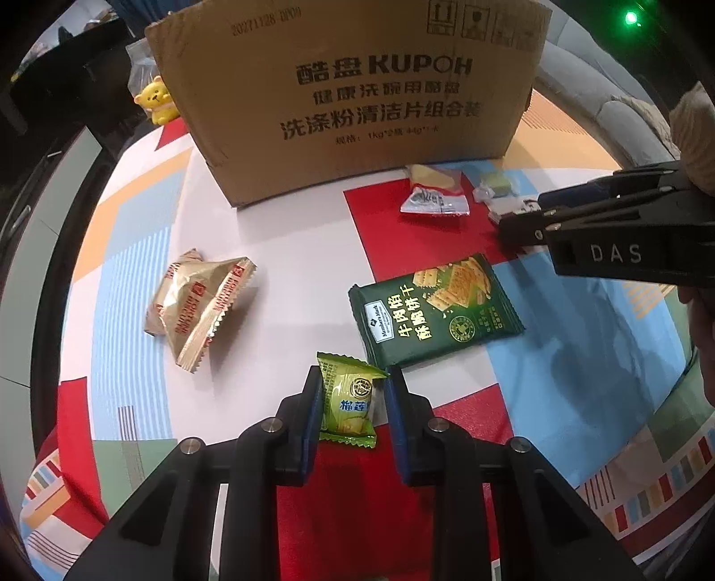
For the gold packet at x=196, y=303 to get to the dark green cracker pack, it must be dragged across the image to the right.
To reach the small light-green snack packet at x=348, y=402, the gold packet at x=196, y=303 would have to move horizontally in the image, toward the right.
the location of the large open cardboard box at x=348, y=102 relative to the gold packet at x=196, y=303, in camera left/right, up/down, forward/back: 77 millimeters to the right, 115 millimeters up and 2 millimeters forward
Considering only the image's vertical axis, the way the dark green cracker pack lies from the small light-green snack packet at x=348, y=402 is up.
